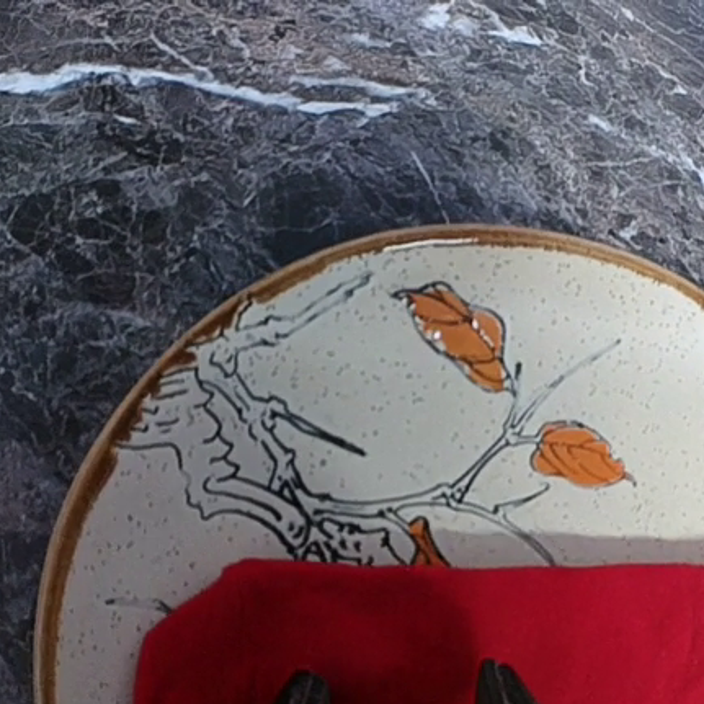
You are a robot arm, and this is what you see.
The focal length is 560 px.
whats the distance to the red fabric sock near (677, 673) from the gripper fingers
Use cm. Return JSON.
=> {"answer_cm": 6.6}
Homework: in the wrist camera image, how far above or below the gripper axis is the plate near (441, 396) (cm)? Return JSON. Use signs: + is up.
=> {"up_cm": 3.8}
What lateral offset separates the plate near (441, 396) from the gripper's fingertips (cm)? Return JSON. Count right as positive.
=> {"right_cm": 0.8}
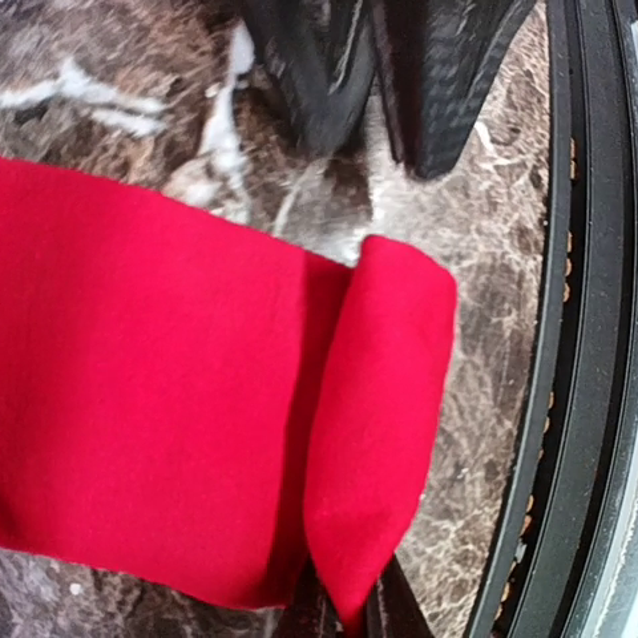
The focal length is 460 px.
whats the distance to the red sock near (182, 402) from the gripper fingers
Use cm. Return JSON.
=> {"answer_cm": 4.9}
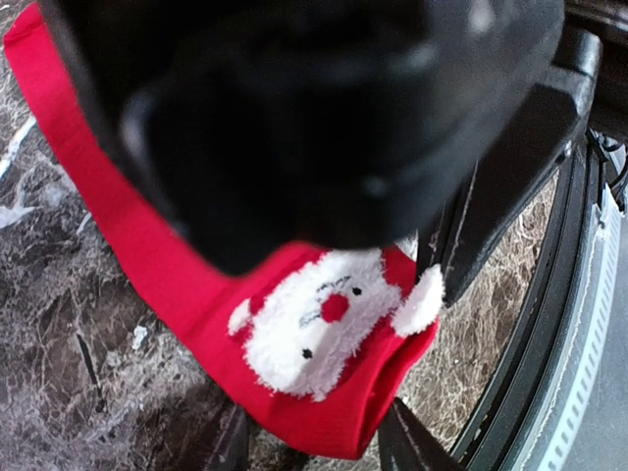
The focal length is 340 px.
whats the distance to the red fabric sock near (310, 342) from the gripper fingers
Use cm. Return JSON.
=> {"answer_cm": 2.4}
